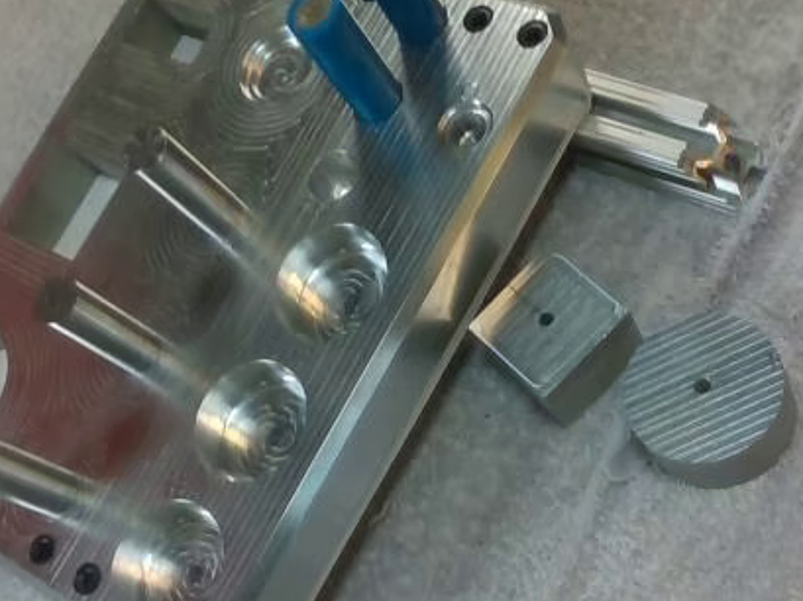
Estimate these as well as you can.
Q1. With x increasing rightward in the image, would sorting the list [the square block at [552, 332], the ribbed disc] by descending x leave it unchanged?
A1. no

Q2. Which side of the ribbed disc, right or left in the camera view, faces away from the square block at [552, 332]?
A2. right

